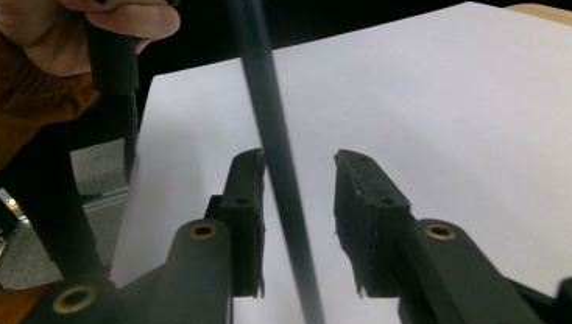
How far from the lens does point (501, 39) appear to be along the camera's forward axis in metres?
0.399

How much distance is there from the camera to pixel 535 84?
0.313 metres

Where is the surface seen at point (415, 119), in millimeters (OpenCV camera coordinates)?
(112, -37, 299)

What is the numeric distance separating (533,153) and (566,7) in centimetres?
108.0

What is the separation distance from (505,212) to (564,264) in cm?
3.8

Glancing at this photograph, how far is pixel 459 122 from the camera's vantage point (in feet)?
0.939

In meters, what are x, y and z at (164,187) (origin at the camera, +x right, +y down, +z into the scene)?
(-0.100, 0.021, 0.275)

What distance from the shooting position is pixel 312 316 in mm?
173

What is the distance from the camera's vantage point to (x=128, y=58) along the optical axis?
0.173 m

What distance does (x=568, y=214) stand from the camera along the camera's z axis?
0.662 feet

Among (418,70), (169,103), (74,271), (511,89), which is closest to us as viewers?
(511,89)

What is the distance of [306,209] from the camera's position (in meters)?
0.233

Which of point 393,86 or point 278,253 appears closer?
point 278,253

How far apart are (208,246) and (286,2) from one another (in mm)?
778

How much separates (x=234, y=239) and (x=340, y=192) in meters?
0.037

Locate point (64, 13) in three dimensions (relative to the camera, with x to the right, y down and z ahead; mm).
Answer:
(-114, -77, 166)

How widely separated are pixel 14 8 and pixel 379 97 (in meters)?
0.288

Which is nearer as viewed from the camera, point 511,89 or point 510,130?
point 510,130

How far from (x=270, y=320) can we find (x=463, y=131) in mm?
209

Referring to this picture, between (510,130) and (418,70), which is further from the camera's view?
(418,70)

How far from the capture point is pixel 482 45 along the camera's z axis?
1.287 ft

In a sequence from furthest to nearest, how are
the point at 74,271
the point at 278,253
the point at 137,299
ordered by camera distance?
the point at 74,271
the point at 278,253
the point at 137,299

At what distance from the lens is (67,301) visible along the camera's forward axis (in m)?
0.056
